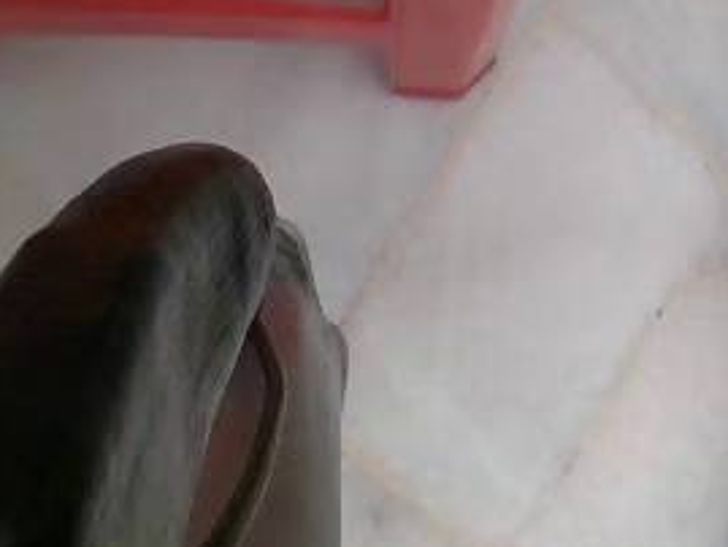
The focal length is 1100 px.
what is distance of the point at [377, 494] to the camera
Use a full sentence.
The image puts the point at [377, 494] at a depth of 0.624 metres.

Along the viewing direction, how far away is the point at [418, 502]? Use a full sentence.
The point at [418, 502] has a depth from the camera of 0.626 metres.

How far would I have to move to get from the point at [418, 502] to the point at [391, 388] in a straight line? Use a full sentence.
The 3D distance between the point at [418, 502] and the point at [391, 388] comes to 0.065 metres.

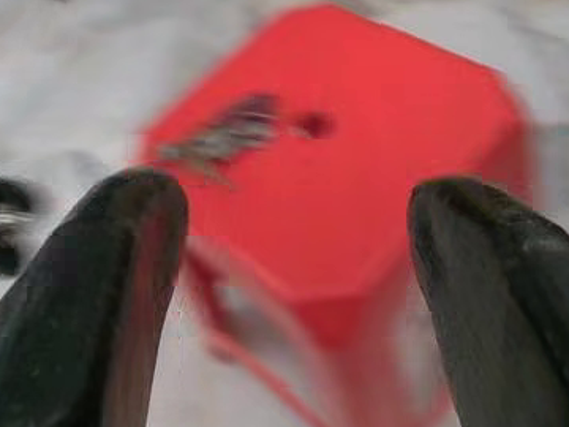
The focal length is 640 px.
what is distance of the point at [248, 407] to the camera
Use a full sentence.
The image puts the point at [248, 407] at a depth of 0.896 metres.

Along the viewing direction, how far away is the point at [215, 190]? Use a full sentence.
The point at [215, 190] has a depth from the camera of 0.521 metres.

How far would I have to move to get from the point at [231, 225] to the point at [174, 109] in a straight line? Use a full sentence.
The 3D distance between the point at [231, 225] and the point at [174, 109] comes to 0.152 metres.

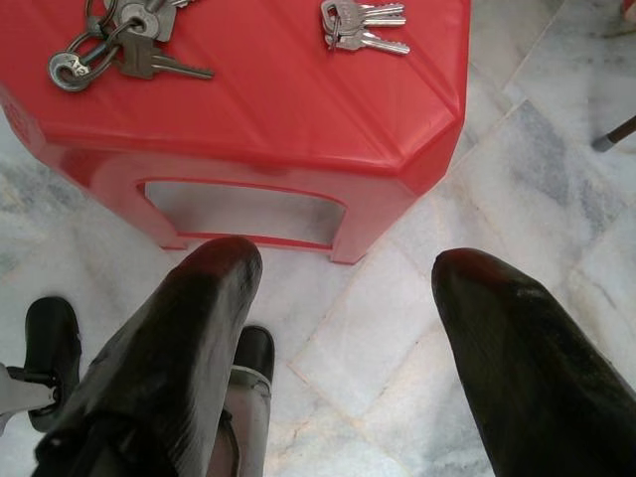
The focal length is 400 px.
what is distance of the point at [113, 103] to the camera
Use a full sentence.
The image puts the point at [113, 103] at a depth of 0.211 metres.

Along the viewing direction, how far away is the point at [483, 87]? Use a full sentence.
The point at [483, 87] has a depth from the camera of 0.724 metres.

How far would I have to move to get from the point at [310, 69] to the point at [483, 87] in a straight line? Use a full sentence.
The 3D distance between the point at [310, 69] and the point at [483, 87] comes to 0.612 metres.

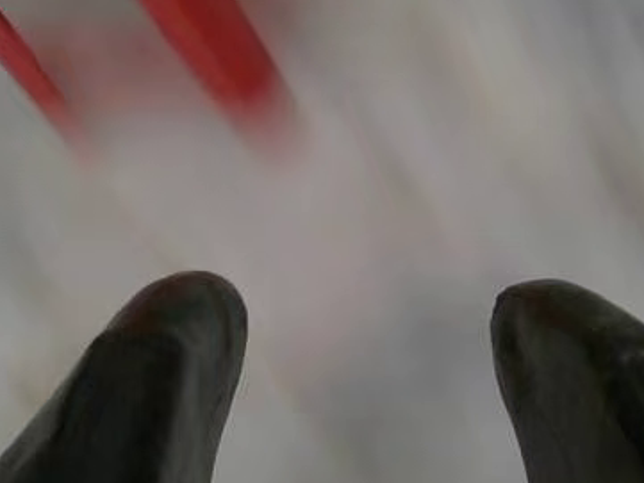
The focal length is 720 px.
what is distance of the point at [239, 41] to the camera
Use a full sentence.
The image puts the point at [239, 41] at a depth of 0.756 metres.

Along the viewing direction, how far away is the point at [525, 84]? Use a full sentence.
The point at [525, 84] has a depth from the camera of 0.846 metres.

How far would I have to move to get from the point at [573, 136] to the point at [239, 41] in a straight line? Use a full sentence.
The 3D distance between the point at [573, 136] and the point at [239, 41] comes to 0.382 metres.

